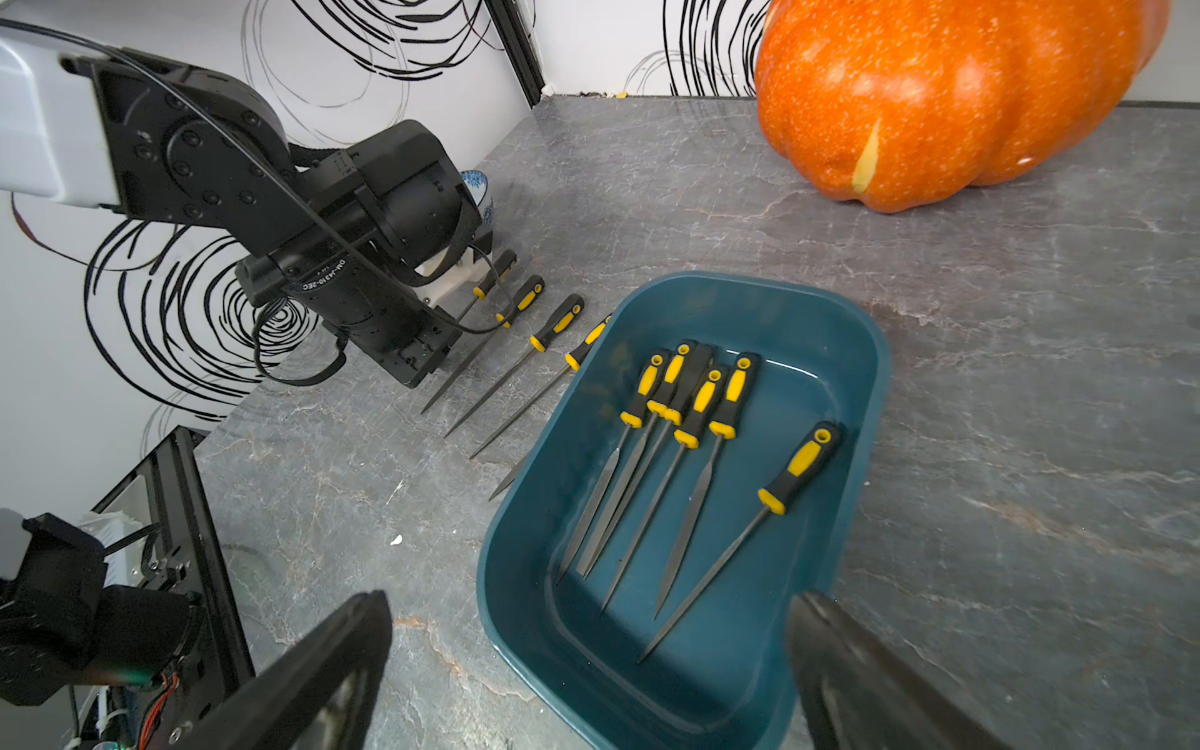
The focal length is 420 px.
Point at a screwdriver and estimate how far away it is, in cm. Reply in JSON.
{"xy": [810, 457], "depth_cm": 24.5}
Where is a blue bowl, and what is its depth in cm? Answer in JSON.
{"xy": [710, 694], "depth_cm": 21.8}
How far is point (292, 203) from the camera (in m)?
0.221
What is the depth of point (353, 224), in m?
0.250
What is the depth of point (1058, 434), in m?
0.225
